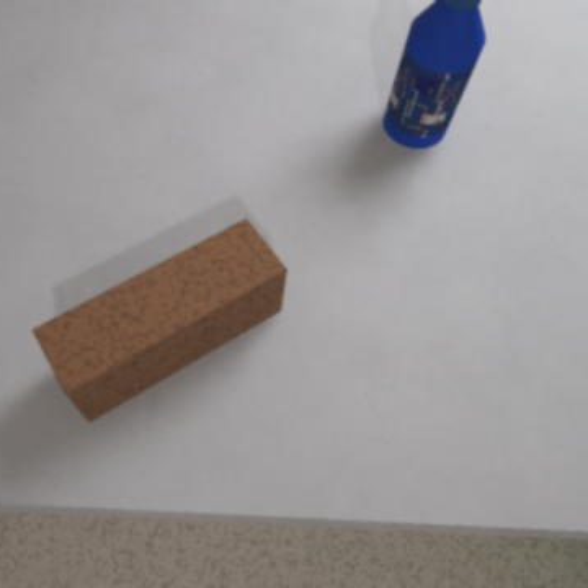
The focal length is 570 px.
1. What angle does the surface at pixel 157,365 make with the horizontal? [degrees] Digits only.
90
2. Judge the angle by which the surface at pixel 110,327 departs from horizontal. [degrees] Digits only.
0
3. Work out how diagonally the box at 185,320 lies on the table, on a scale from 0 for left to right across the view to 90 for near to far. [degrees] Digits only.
35
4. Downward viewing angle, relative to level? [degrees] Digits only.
61
